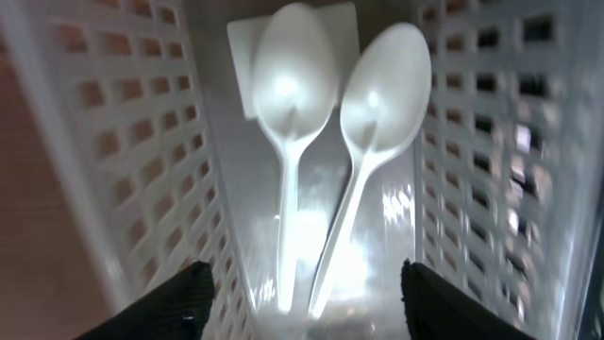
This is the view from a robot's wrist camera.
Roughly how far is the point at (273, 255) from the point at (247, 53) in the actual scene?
Close to 11.2 cm.

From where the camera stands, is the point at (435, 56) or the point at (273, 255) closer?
The closer one is the point at (435, 56).

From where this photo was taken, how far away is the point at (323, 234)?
That's 17.8 cm.

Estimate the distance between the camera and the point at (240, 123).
It's roughly 15.6 cm from the lens.

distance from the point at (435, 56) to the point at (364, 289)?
It comes to 13.9 cm.

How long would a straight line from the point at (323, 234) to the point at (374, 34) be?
approx 10.9 cm

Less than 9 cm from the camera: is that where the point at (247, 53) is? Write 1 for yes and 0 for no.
0

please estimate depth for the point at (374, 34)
Maybe 14.3 cm.

